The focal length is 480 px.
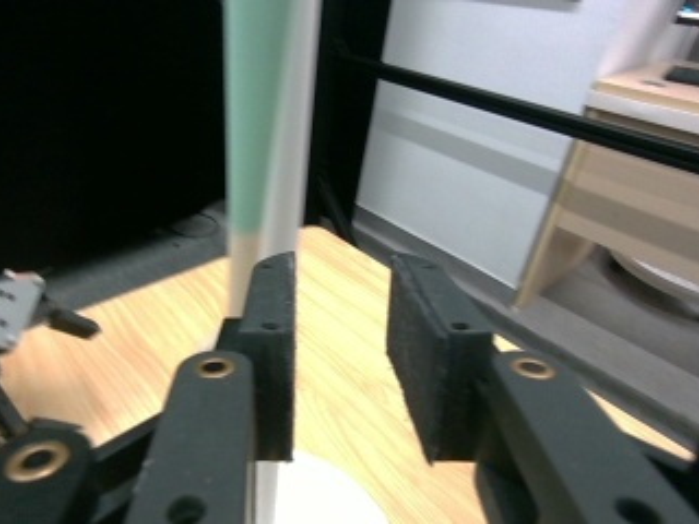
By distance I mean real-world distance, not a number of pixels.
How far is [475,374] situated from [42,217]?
1650 mm

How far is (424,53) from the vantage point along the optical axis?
1.58 m

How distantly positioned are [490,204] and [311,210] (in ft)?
1.99

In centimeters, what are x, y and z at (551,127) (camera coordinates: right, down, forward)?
(43.7, -29.3, 107.9)

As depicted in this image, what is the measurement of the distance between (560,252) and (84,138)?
1.60 meters

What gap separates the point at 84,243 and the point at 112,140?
1.223 ft

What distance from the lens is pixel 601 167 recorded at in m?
1.36

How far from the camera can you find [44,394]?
43.2 cm

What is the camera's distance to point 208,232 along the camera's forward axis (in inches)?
74.66

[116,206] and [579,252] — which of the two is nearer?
[116,206]

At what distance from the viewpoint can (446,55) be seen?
152.7cm

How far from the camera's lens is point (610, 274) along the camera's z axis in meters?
1.93

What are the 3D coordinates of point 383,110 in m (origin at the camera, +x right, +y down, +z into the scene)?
(0.123, -0.569, 1.799)

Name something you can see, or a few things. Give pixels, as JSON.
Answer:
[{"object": "green strip", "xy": [252, 108]}]

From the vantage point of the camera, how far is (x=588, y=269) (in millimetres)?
1940

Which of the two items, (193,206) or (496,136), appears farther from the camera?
(193,206)

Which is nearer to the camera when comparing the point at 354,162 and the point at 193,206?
the point at 354,162

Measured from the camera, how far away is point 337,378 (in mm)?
502
